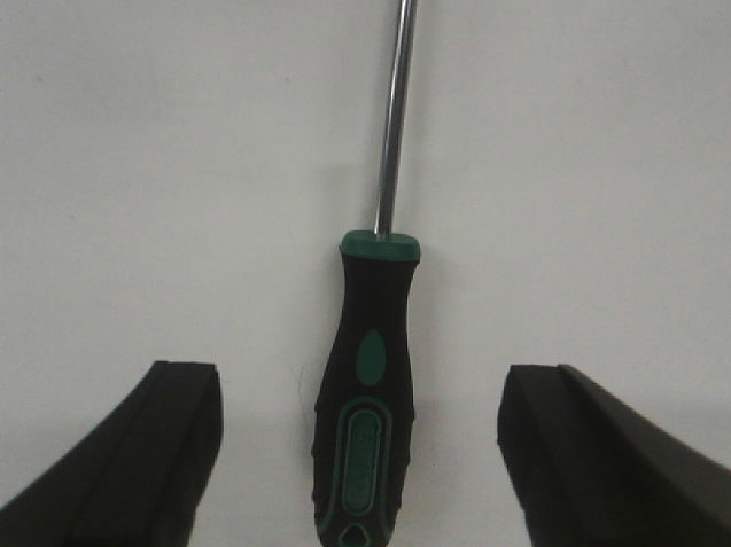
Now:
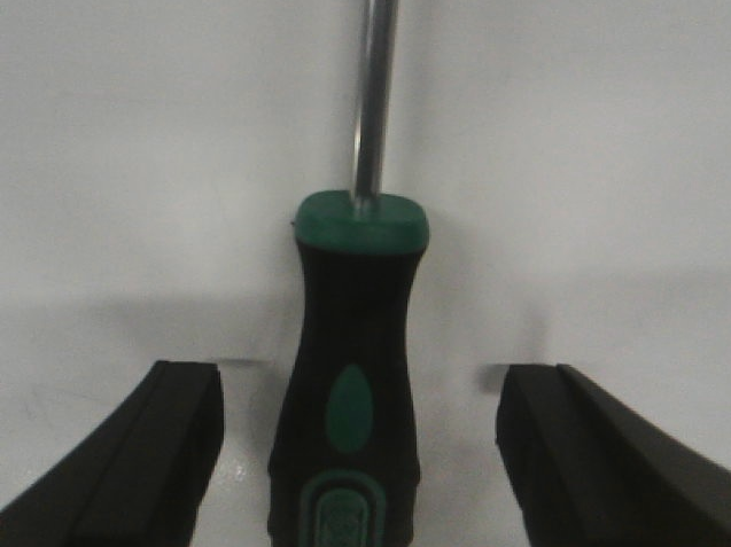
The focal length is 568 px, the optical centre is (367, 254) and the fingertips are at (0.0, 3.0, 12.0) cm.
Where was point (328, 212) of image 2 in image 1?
[361, 237]
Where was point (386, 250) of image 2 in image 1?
[394, 258]
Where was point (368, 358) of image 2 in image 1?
[383, 326]
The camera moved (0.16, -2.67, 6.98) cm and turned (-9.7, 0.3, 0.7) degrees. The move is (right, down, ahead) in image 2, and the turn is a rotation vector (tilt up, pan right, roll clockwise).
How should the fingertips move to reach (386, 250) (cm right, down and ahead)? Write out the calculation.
In image 1: (394, 258)
Lens distortion: small
With the camera's turn undone = (394, 258) rotated by (9.7, -0.3, -0.7) degrees = (391, 161)
Parallax in y = 161 - 250 = -89 px
Pixels from centre = 161 - 254 = -93 px
Depth = (focal length × move down - pixels from centre × move ahead) / parallax = (568 × (-2.67) - (-93) × 6.98) / (-89) = (-1516.56 - (-649.14)) / (-89) = -867.42 / (-89) = 9.7 cm
Right of the camera = (x - centre x) × depth / focal length = (386 - 367) × 9.7 / 568 = 0.3 cm
Down from the camera = (y - centre y) × depth / focal length = (250 - 254) × 9.7 / 568 = -0.1 cm
Offset = (right, down, depth) - fingertips = (0.3, -0.1, 9.7) - (0.0, 3.0, 12.0) = (0.3, -3.1, -2.3) cm
Between the fingers? no
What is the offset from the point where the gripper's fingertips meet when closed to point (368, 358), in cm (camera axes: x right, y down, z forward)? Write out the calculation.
In image 1: (383, 326)
Lens distortion: small
With the camera's turn undone = (383, 326) rotated by (9.7, -0.3, -0.7) degrees = (380, 229)
Parallax in y = 229 - 358 = -129 px
Pixels from centre = 229 - 254 = -25 px
Depth = (focal length × move down - pixels from centre × move ahead) / parallax = (568 × (-2.67) - (-25) × 6.98) / (-129) = (-1516.56 - (-174.5)) / (-129) = -1342.06 / (-129) = 10.4 cm
Right of the camera = (x - centre x) × depth / focal length = (368 - 367) × 10.4 / 568 = 0.0 cm
Down from the camera = (y - centre y) × depth / focal length = (358 - 254) × 10.4 / 568 = 1.9 cm
Offset = (right, down, depth) - fingertips = (0.0, 1.9, 10.4) - (0.0, 3.0, 12.0) = (0.0, -1.1, -1.6) cm
Between the fingers? maybe
